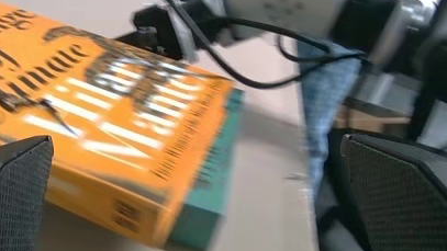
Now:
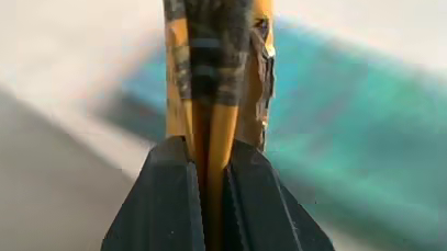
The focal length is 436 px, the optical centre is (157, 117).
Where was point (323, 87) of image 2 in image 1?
hidden
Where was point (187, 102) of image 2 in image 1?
moved
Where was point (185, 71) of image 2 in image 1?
moved
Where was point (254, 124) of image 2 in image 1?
moved
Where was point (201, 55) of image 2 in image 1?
moved
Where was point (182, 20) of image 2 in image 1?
moved
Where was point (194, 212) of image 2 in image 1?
on the gripper
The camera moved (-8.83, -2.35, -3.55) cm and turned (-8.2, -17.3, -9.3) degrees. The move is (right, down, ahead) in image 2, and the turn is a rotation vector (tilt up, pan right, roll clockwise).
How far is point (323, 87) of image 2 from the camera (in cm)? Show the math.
Match in image 1: hidden, so can't triangulate
Estimated depth ~ 32.7 cm
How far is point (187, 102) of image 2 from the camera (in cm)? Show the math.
Match in image 1: it moved, so can't triangulate
Estimated depth ~ 7.3 cm
